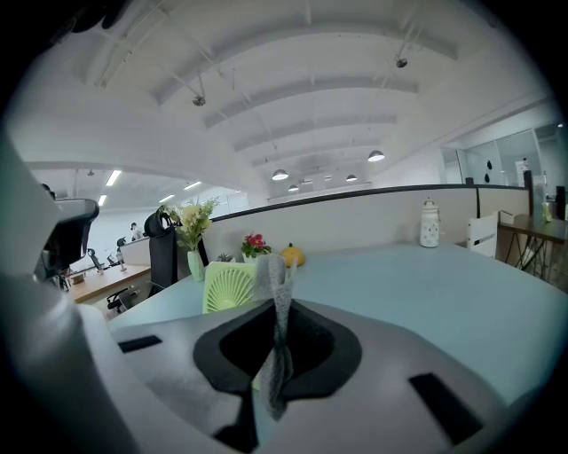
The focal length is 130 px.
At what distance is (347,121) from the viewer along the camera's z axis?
3112 mm

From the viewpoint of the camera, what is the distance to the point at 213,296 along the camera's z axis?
0.17m

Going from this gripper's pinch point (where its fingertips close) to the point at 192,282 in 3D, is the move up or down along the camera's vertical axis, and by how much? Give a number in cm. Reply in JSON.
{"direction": "down", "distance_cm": 16.0}

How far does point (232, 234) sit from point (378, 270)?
0.65 meters

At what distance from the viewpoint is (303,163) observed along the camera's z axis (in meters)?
5.58

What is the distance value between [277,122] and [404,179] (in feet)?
14.66

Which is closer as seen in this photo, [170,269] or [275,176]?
[170,269]

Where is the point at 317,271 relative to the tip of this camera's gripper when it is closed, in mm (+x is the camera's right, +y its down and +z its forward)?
(115, 81, 316)

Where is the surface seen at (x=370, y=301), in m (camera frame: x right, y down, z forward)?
(0.182, 0.148, 0.235)

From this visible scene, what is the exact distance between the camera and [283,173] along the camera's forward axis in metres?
3.71

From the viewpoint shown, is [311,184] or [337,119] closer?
[337,119]

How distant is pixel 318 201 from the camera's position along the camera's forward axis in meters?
0.56

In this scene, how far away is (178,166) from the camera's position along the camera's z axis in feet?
6.74

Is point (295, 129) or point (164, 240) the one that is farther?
point (295, 129)

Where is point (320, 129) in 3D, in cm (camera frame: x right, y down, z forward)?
(109.2, -308.9, 336.9)

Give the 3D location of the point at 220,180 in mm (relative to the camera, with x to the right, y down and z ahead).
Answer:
(-1765, -1400, 3335)

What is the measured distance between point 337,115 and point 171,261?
4782mm

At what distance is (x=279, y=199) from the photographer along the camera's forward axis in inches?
269.85

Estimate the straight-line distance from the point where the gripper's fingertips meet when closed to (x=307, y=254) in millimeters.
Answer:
503

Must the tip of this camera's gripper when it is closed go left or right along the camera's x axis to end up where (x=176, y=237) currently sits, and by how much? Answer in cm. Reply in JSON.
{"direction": "left", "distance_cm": 55.6}

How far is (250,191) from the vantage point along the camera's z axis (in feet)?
16.50

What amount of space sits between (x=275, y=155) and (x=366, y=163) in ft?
13.76

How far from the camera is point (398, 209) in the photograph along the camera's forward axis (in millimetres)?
482

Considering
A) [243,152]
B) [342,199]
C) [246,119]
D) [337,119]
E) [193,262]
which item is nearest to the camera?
[193,262]

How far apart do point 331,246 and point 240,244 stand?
1.484ft

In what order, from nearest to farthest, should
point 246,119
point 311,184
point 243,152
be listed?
point 246,119
point 243,152
point 311,184

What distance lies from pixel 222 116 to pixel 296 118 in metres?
2.00
